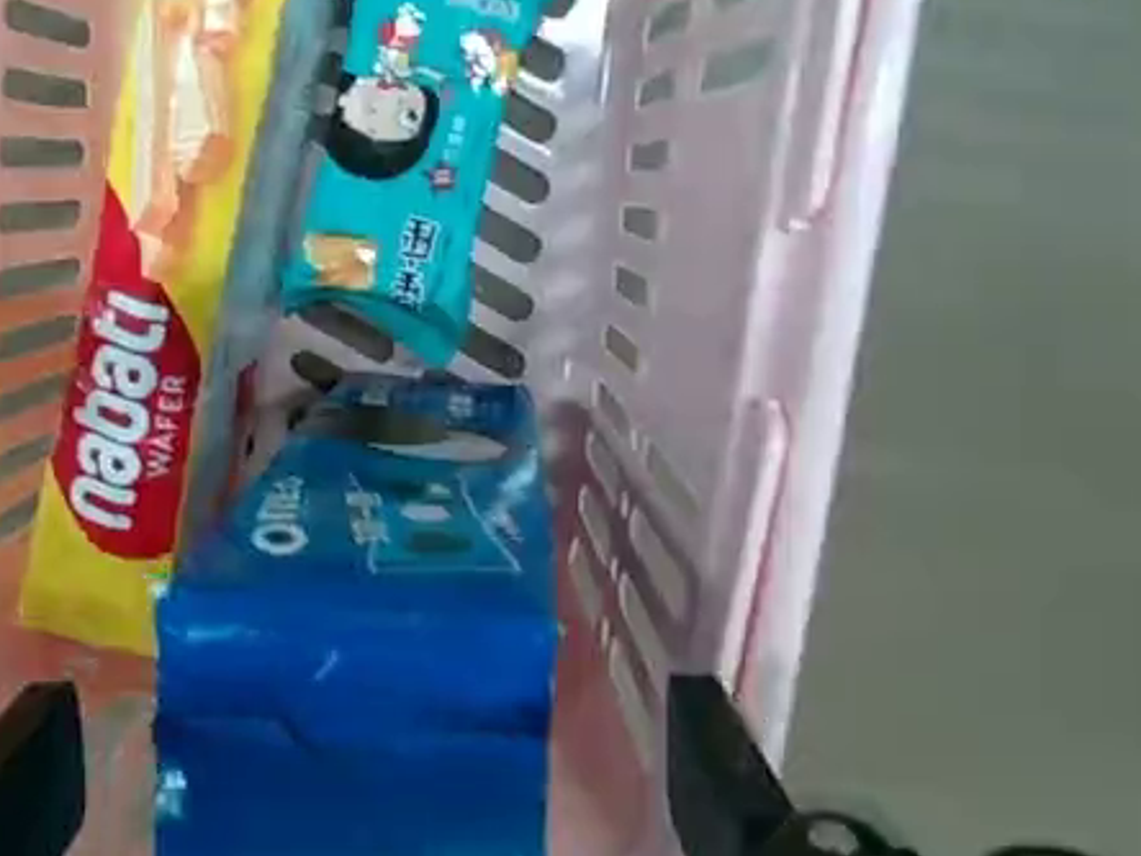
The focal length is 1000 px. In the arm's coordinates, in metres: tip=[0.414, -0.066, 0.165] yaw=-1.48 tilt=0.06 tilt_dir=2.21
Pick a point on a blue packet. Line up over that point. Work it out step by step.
Blue packet: pixel (353, 746)
Spot straight below the gripper: (383, 684)
Error right in the picture: about -0.003 m
Error up in the picture: about -0.003 m
Picture right, in the arm's axes = (cos(yaw), sin(yaw)) = (cos(-1.48), sin(-1.48)) = (0.091, -0.996)
Picture up, in the arm's axes = (-sin(yaw), cos(yaw)) = (0.996, 0.091)
Move = error right * picture right + error up * picture up = -0.003 * (0.091, -0.996) + (-0.003) * (0.996, 0.091) = (-0.003, 0.003) m
Target = tip + move = (0.414, -0.066) + (-0.003, 0.003) = (0.411, -0.063) m
Length of the move = sqrt((-0.003)^2 + 0.003^2) = 0.004 m
Lined up before the move (within 0.02 m)? 0.004 < 0.02, so yes
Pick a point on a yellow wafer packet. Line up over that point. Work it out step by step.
Yellow wafer packet: pixel (188, 335)
Spot straight below the gripper: (383, 684)
Error right in the picture: about -0.049 m
Error up in the picture: about 0.046 m
Picture right, in the arm's axes = (cos(yaw), sin(yaw)) = (cos(-1.48), sin(-1.48)) = (0.091, -0.996)
Picture up, in the arm's axes = (-sin(yaw), cos(yaw)) = (0.996, 0.091)
Move = error right * picture right + error up * picture up = -0.049 * (0.091, -0.996) + 0.046 * (0.996, 0.091) = (0.041, 0.053) m
Target = tip + move = (0.414, -0.066) + (0.041, 0.053) = (0.455, -0.013) m
Length of the move = sqrt(0.041^2 + 0.053^2) = 0.067 m
Lined up before the move (within 0.02 m)? 0.067 >= 0.02, so no
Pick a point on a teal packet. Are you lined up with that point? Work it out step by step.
Teal packet: pixel (420, 140)
Spot straight below the gripper: (383, 684)
Error right in the picture: about -0.002 m
Error up in the picture: about 0.089 m
Picture right, in the arm's axes = (cos(yaw), sin(yaw)) = (cos(-1.48), sin(-1.48)) = (0.091, -0.996)
Picture up, in the arm's axes = (-sin(yaw), cos(yaw)) = (0.996, 0.091)
Move = error right * picture right + error up * picture up = -0.002 * (0.091, -0.996) + 0.089 * (0.996, 0.091) = (0.088, 0.010) m
Target = tip + move = (0.414, -0.066) + (0.088, 0.010) = (0.502, -0.056) m
Length of the move = sqrt(0.088^2 + 0.010^2) = 0.089 m
Lined up (within 0.02 m)? 0.089 >= 0.02, so no
